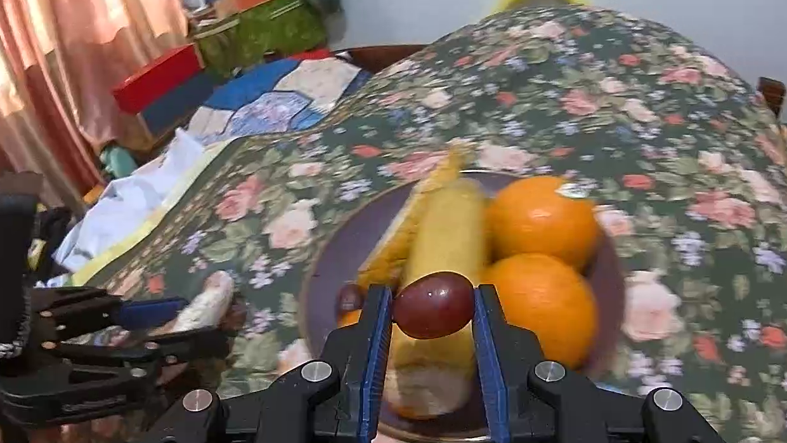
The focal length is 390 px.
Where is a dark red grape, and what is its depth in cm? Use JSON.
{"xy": [433, 306], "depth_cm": 11.3}
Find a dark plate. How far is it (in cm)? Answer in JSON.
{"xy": [325, 264], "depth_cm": 25.3}
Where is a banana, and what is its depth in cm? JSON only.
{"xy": [449, 233], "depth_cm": 17.6}
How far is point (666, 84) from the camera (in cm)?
42.2
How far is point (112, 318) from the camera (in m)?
0.179
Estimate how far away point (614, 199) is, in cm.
27.1
